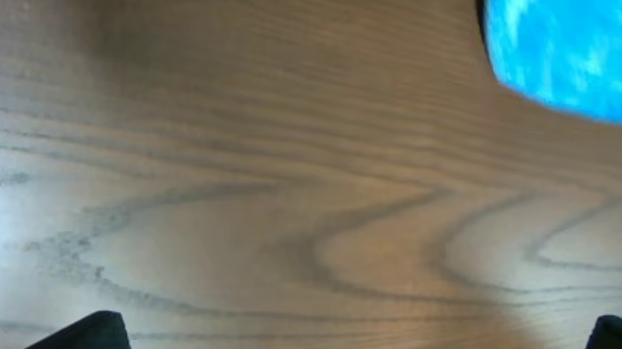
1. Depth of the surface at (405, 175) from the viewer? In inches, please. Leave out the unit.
11.5
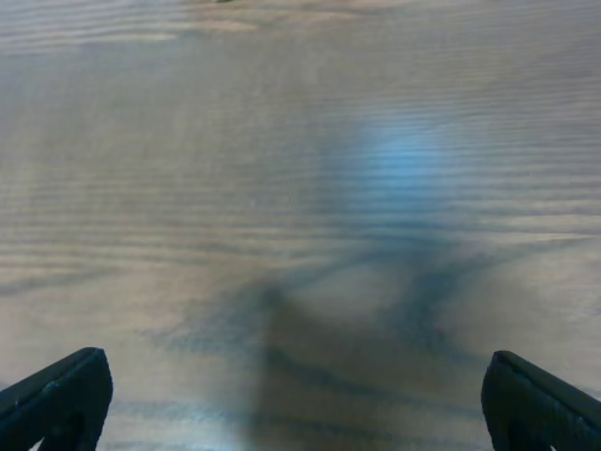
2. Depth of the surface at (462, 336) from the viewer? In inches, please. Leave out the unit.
7.6
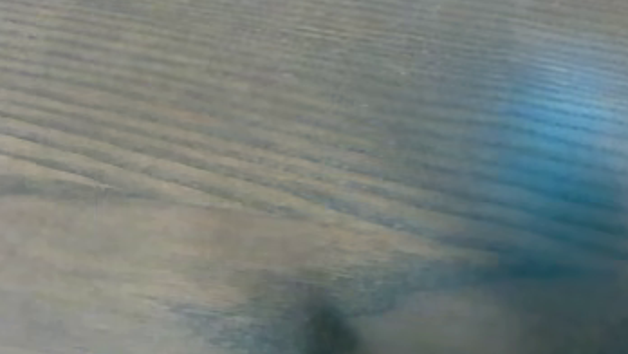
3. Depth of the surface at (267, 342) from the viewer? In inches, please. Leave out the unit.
7.3
